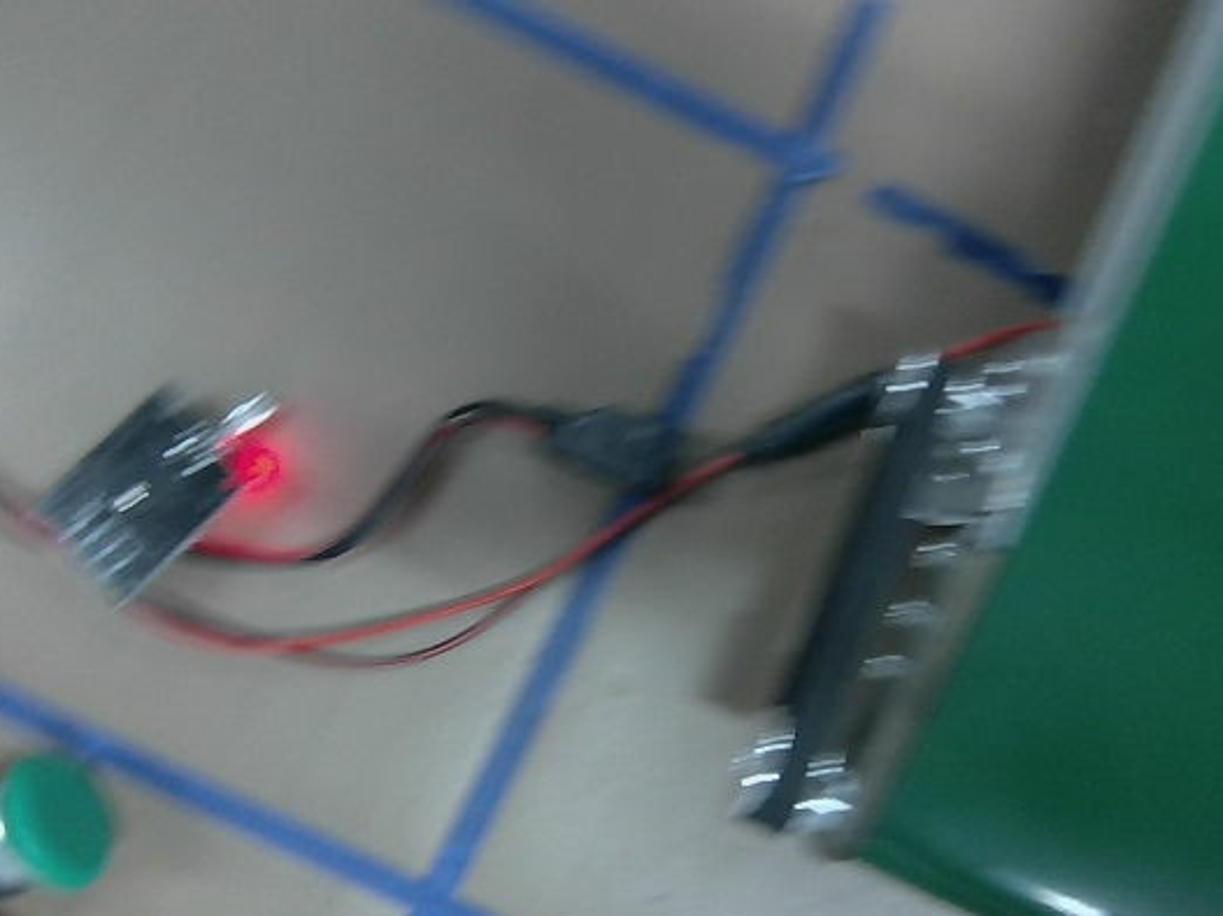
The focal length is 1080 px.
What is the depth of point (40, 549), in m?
0.303
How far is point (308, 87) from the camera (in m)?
0.294
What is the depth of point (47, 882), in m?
0.282
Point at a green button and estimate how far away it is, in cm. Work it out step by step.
Pixel: (59, 819)
Opposite edges: (26, 760), (88, 885)
Apparent span = sqrt((88 - 26)^2 + (885 - 760)^2) = 140 px
Real span ≈ 3.7 cm
Depth = focal length * real span / apparent span = 1080 * 3.7 / 140 = 28.5 cm
